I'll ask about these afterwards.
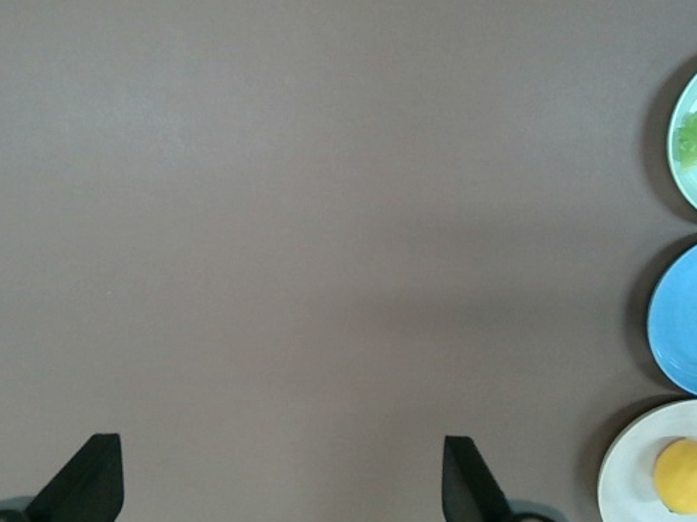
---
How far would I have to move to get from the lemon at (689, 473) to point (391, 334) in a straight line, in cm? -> 38.5 cm
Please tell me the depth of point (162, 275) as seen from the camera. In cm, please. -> 62.1 cm
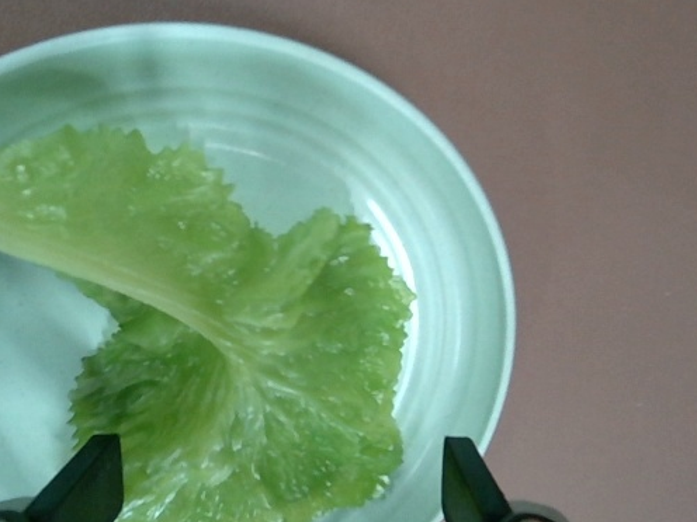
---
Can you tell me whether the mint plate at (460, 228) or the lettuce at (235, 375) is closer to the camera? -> the lettuce
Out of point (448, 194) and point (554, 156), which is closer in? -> point (448, 194)
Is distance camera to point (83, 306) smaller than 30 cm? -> yes
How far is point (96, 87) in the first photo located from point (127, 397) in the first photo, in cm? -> 36.4 cm
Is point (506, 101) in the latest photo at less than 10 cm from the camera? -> no
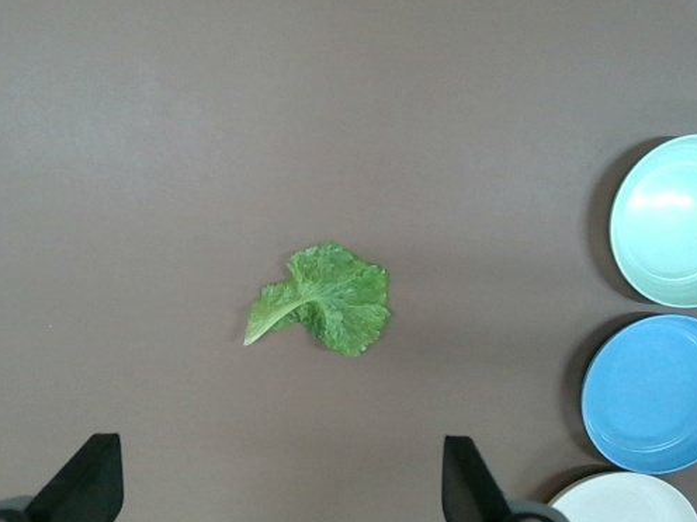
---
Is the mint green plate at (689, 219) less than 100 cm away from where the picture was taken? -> yes
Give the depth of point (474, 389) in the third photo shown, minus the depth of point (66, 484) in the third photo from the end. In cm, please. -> 54.5 cm
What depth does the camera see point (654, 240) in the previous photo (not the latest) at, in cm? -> 22.9 cm
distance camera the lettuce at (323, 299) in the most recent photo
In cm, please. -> 60.5 cm
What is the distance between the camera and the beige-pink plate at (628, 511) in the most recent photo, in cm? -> 70.1 cm
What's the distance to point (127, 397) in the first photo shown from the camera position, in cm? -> 64.6 cm
